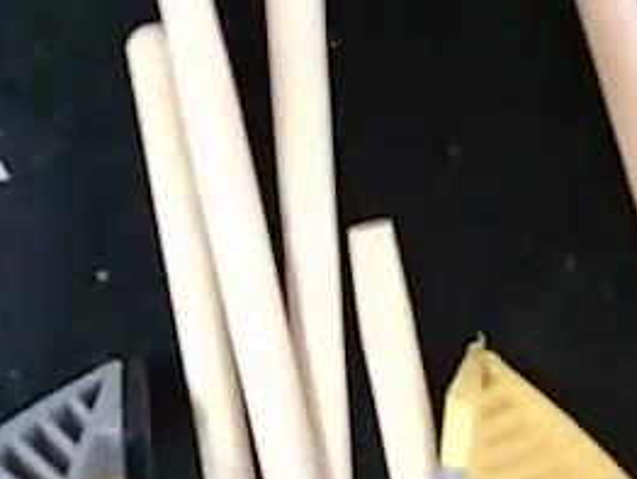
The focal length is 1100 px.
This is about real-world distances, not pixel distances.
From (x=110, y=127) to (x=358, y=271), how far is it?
2.9 centimetres

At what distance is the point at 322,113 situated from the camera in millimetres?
110

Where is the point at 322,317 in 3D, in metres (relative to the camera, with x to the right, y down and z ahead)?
(0.000, 0.008, 0.115)

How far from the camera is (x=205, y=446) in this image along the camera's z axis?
118 mm

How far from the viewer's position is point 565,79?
0.11 metres

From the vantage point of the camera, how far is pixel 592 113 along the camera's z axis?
114mm

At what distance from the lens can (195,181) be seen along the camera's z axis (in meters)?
0.11

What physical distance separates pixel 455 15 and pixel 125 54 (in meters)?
0.03

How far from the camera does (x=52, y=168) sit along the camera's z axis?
0.11 m

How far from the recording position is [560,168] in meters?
0.12

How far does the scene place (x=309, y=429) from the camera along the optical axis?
0.12 m

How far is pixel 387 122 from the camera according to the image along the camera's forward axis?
0.369 feet

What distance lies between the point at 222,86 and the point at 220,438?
0.04 m

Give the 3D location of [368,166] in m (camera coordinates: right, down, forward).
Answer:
(0.005, -0.007, 0.113)

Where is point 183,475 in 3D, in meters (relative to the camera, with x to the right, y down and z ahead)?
(-0.015, 0.026, 0.120)

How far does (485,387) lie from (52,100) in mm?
53

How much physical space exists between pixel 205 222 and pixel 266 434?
0.02 m

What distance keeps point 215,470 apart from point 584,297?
4.3 centimetres
